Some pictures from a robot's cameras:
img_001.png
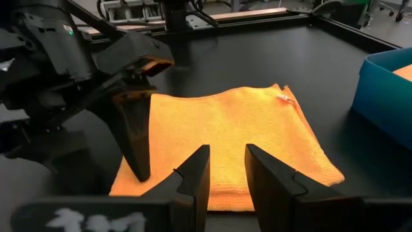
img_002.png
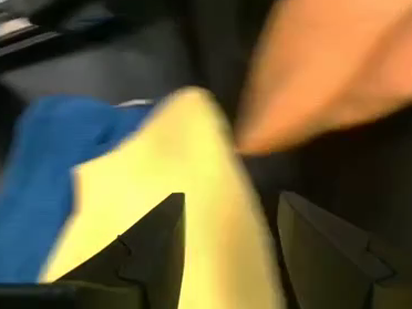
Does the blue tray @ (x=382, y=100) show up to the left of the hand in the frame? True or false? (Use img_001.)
false
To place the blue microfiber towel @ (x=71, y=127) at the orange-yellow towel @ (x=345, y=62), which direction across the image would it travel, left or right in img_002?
right
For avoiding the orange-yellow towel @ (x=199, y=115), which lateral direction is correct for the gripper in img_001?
right
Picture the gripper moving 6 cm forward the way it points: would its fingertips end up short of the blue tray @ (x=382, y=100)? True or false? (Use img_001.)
true
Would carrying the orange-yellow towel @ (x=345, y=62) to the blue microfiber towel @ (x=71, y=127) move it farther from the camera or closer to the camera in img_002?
farther
